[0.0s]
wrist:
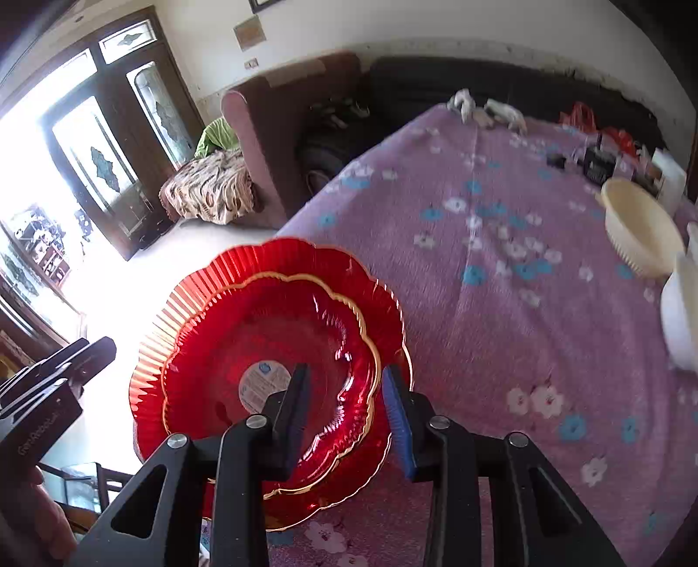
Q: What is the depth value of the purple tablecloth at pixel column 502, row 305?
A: ~17.8 cm
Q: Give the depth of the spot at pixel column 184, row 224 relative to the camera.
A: ~208.9 cm
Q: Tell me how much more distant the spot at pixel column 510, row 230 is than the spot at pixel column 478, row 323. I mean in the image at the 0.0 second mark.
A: ~4.4 cm
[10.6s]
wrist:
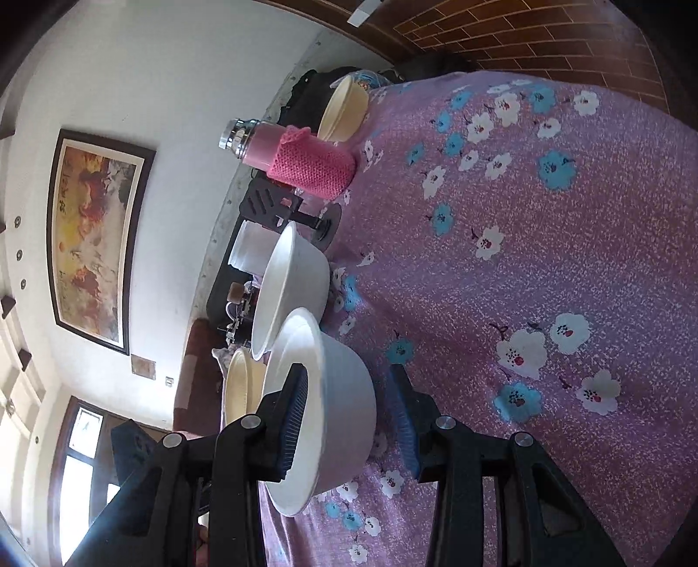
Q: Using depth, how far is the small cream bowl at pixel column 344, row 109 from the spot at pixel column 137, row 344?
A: ~264.7 cm
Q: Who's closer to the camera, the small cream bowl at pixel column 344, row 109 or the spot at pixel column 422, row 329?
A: the spot at pixel column 422, row 329
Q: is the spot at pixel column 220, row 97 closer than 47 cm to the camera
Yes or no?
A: no
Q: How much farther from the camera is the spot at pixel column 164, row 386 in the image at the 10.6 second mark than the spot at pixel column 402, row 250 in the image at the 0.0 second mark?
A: 212.1 cm
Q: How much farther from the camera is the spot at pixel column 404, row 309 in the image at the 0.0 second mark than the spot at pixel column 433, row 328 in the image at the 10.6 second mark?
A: 5.7 cm
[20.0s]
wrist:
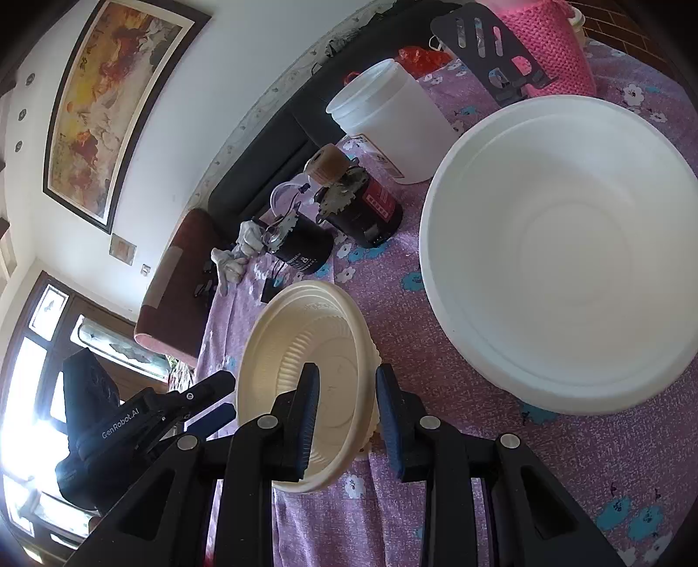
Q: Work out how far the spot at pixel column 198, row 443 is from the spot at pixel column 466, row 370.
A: ~13.4 cm
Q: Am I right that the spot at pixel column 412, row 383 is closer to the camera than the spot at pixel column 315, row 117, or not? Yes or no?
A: yes
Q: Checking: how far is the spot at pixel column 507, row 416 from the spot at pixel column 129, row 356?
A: ~356.0 cm
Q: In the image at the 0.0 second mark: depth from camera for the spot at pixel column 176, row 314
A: ~18.2 cm
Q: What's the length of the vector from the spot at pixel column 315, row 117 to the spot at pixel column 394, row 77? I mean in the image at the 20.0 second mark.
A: ~111.8 cm
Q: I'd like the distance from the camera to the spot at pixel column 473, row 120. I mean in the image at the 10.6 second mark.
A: ~15.0 cm
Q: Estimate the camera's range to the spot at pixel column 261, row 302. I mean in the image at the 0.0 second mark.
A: ~19.6 cm
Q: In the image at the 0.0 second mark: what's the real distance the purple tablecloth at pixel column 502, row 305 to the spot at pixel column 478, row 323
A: ~2.7 cm
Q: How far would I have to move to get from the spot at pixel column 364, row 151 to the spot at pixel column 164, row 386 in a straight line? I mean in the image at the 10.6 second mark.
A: ~307.7 cm
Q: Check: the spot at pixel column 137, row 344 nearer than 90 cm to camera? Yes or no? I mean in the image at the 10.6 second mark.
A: no
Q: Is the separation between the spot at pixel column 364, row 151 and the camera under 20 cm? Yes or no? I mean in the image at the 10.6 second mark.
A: no
